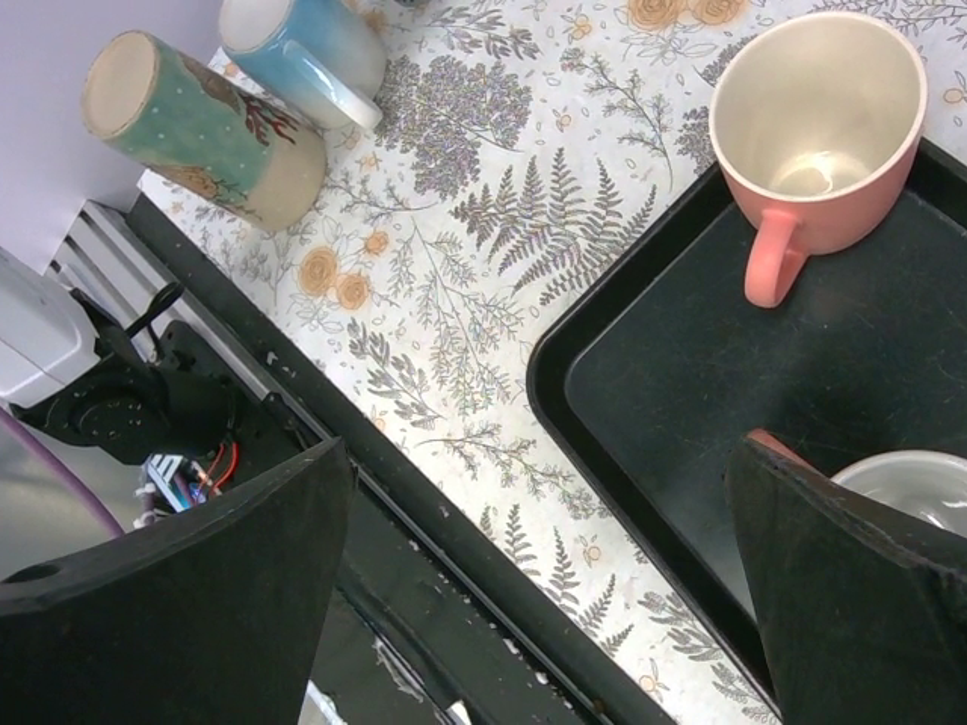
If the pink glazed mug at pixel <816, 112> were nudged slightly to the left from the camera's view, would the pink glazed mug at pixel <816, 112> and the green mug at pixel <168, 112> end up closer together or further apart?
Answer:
Closer together
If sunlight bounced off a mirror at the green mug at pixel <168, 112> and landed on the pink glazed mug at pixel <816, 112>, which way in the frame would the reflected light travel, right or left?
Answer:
Right
